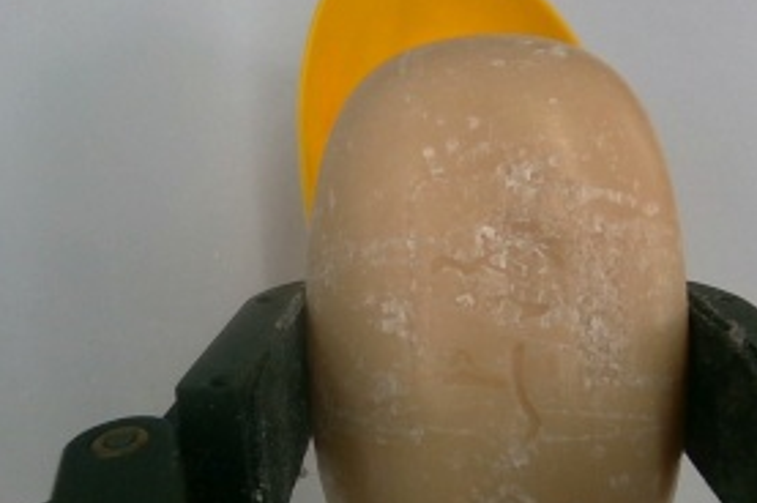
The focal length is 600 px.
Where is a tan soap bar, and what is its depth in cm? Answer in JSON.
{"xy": [496, 282], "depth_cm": 7.1}
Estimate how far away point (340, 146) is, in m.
0.08
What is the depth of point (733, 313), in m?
0.08
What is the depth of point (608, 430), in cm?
7.3
